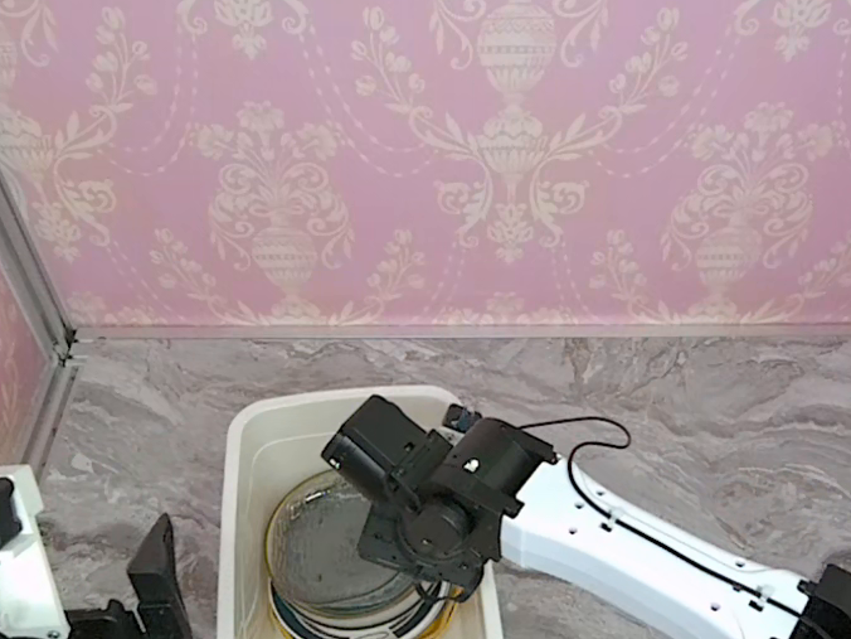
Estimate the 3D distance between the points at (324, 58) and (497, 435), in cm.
55.6
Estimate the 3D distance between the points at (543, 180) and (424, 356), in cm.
27.3
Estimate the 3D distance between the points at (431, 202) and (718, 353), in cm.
42.6
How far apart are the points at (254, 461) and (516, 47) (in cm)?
50.4
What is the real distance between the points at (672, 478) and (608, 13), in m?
0.509
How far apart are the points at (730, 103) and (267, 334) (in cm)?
64.8
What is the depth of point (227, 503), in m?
0.853
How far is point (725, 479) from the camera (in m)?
1.097
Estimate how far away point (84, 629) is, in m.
0.490
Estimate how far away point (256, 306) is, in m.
1.250
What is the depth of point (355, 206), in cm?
111.9
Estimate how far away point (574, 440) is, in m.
1.114
